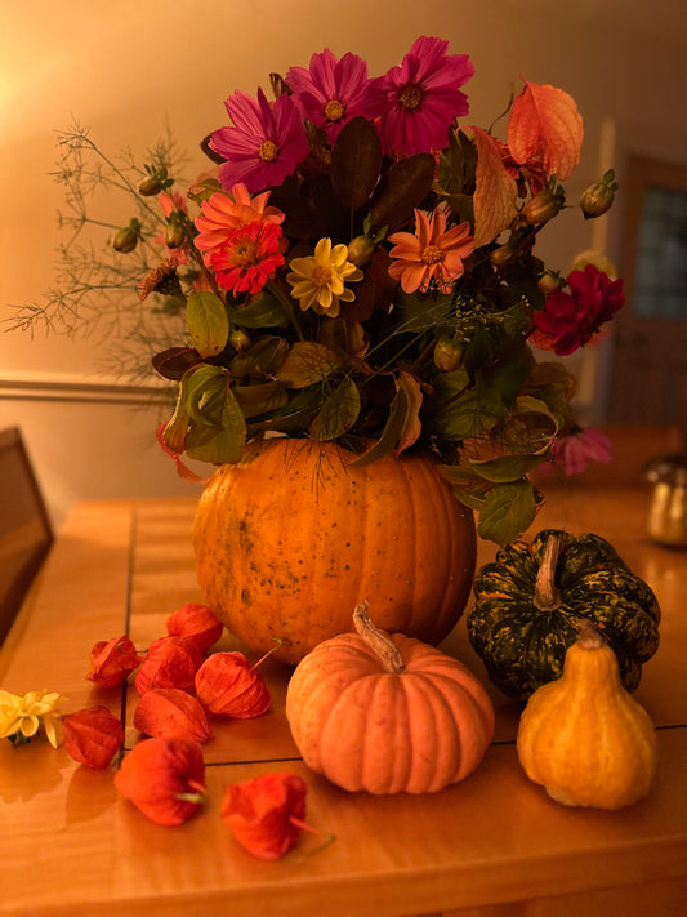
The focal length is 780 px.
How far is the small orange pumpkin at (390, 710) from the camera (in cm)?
53.2
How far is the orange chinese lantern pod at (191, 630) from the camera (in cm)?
76.7
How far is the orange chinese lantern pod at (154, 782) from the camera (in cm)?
49.8
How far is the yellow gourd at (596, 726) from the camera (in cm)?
51.2
